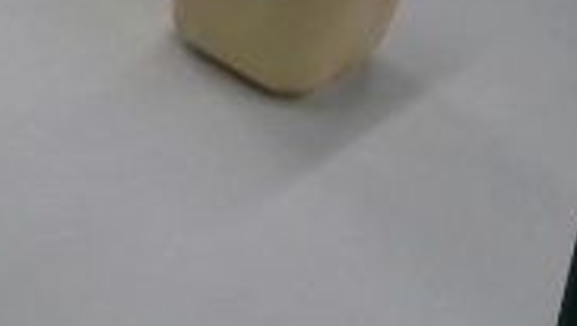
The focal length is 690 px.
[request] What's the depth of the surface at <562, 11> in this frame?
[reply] Around 44.3cm
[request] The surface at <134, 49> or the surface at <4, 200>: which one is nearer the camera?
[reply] The surface at <4, 200>
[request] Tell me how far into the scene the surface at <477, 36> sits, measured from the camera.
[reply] Around 40.1cm
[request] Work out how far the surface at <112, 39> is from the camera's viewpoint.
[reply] Around 32.5cm
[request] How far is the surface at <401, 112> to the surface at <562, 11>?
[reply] Around 16.6cm
